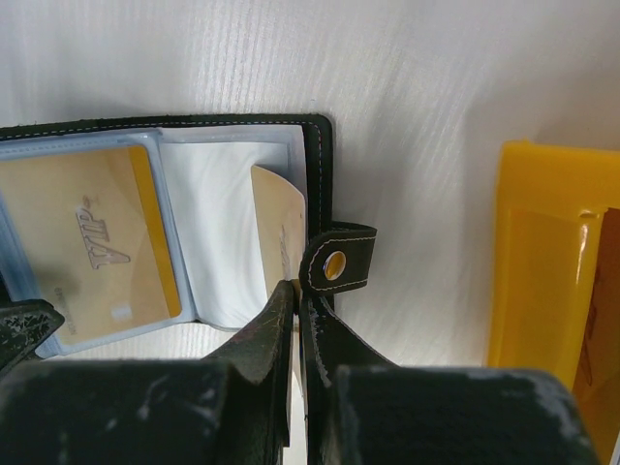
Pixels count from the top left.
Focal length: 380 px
Range to pixel (x=373, y=170)?
[a] 25 cm
[b] 14 cm
b
am i right that pixel (x=381, y=112) is further from camera than pixel (x=421, y=358)
[a] No
[b] Yes
a
Camera-to-pixel (x=309, y=274) range?
[a] 13 cm
[b] 75 cm
[c] 42 cm
[d] 24 cm
a
I'm trying to figure out if pixel (x=578, y=399) or pixel (x=421, y=170) is closer to the camera. Which?
[a] pixel (x=421, y=170)
[b] pixel (x=578, y=399)
b
Could you estimate how far pixel (x=395, y=63) is from the camera?
[a] 12 cm
[b] 8 cm
a
Distance between pixel (x=381, y=112) and pixel (x=373, y=170) please
[a] 2 cm
[b] 1 cm
a
Please determine how far apart pixel (x=421, y=358) and pixel (x=578, y=399) are.
[a] 3 cm
[b] 7 cm
[c] 4 cm
b
